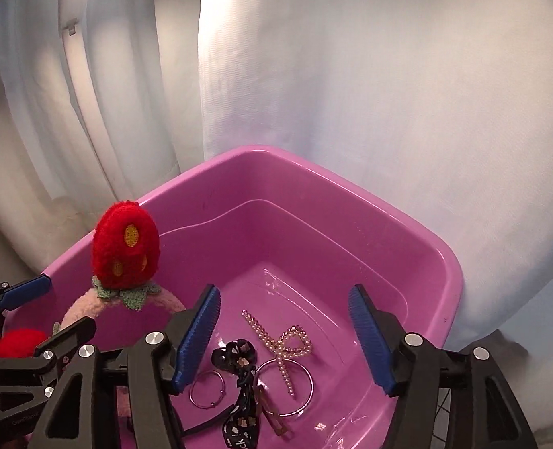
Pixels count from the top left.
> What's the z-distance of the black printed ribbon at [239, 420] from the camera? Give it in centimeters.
21.2 centimeters.
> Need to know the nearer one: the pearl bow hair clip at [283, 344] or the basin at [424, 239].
That's the basin.
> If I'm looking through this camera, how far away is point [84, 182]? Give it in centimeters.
Around 32.4 centimeters.
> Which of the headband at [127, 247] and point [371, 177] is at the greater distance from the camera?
It's point [371, 177].
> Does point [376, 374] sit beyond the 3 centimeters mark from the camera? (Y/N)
Y.
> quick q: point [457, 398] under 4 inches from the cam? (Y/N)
Y.
